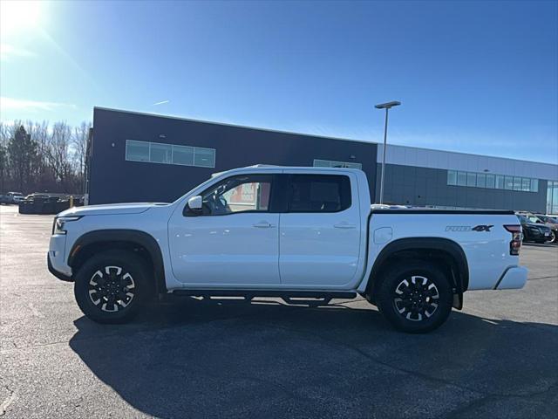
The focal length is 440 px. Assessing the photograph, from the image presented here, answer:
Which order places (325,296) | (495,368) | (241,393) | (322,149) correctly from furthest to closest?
1. (322,149)
2. (325,296)
3. (495,368)
4. (241,393)

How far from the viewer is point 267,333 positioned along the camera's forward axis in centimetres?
543

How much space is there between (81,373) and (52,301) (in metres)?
2.97

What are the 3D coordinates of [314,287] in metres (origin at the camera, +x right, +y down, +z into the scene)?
(0.44, 0.97, 5.49)

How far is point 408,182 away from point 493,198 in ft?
39.7

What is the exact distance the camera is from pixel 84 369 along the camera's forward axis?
13.5 ft

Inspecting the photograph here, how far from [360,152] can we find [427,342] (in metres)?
32.3

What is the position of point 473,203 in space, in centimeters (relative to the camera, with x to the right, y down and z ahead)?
(2058, -60, 4662)

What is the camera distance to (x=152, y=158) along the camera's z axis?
28.9 metres

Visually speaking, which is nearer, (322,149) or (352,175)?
(352,175)

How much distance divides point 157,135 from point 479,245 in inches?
1030

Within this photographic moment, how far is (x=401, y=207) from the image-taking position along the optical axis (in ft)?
20.4

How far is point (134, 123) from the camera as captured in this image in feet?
92.2

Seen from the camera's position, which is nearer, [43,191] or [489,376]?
[489,376]

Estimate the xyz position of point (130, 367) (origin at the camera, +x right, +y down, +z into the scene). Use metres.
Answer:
(-1.42, 1.50, 4.21)

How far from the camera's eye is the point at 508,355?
16.2ft

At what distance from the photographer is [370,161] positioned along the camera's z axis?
37250 mm

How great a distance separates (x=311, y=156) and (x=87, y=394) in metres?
31.2

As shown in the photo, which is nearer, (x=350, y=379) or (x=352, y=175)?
(x=350, y=379)

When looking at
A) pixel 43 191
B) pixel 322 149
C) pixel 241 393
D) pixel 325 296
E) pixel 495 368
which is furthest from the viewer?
pixel 43 191

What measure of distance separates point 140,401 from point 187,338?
1.59 meters

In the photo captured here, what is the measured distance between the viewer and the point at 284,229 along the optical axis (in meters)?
5.39

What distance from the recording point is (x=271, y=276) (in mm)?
5410
